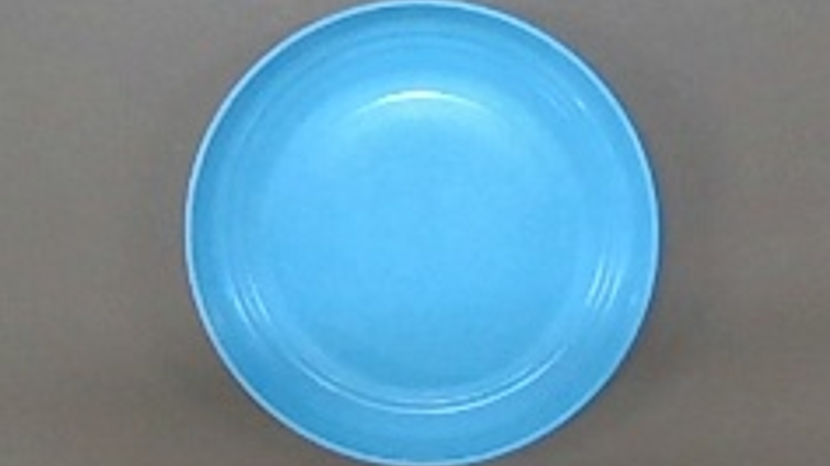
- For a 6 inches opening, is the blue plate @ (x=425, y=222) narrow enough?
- No
